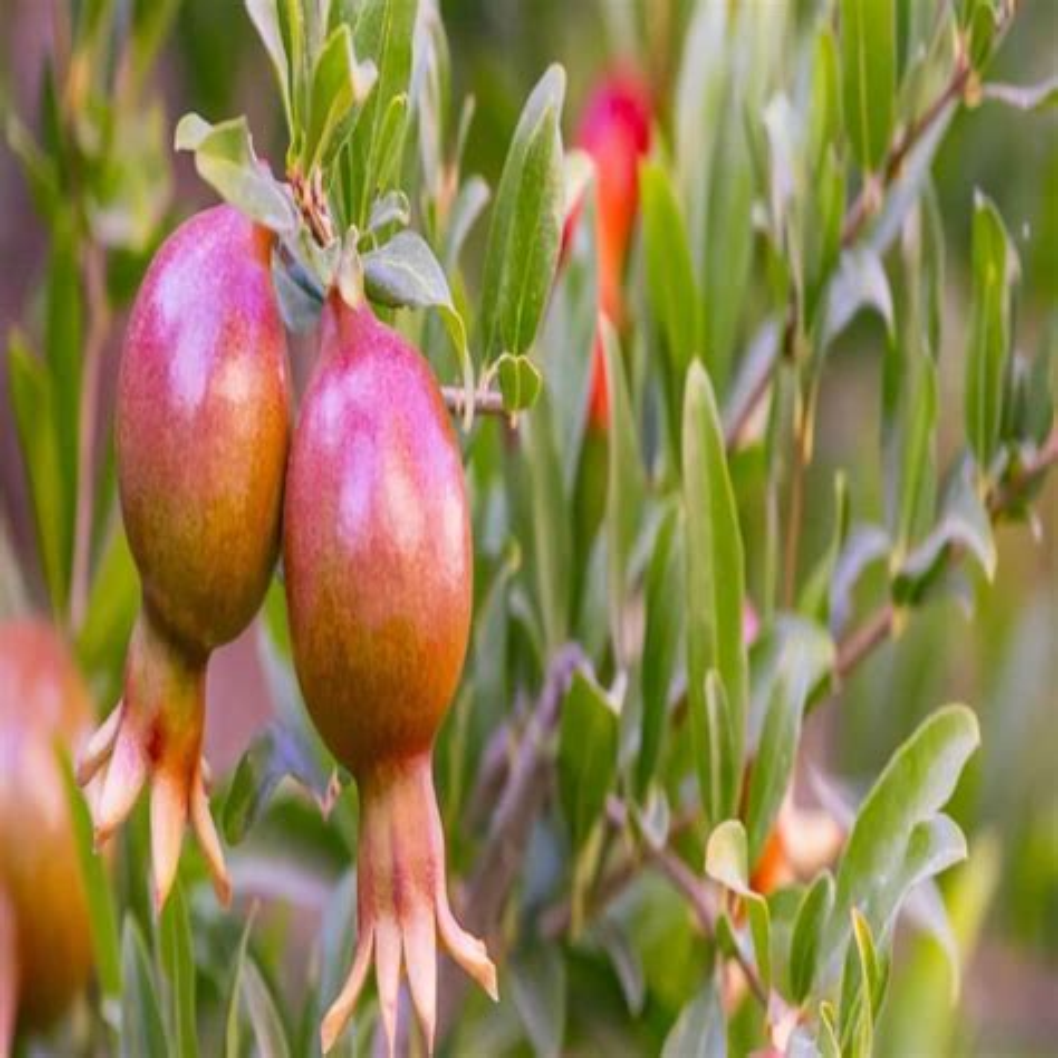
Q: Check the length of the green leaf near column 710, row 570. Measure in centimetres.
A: 5.5
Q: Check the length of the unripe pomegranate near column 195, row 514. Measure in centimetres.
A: 6.9
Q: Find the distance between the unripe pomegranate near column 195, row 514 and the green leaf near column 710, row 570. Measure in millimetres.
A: 101
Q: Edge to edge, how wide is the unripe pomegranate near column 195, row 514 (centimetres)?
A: 1.5
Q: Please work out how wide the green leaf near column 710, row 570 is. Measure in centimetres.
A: 0.6
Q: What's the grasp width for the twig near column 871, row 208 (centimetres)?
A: 0.3
